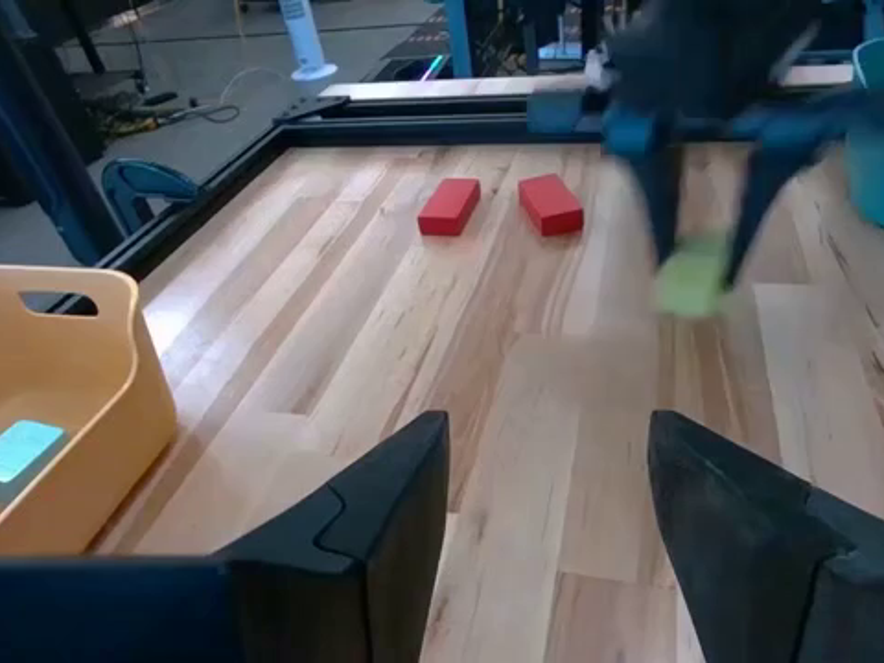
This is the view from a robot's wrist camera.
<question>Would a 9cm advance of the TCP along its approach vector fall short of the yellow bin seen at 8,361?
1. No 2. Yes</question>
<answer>2</answer>
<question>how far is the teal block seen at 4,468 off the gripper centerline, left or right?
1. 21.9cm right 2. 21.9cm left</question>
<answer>2</answer>
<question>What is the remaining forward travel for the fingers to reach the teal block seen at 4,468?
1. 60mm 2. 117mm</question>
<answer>2</answer>
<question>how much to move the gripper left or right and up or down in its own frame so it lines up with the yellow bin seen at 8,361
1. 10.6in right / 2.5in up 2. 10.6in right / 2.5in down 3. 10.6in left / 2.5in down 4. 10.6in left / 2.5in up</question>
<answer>3</answer>
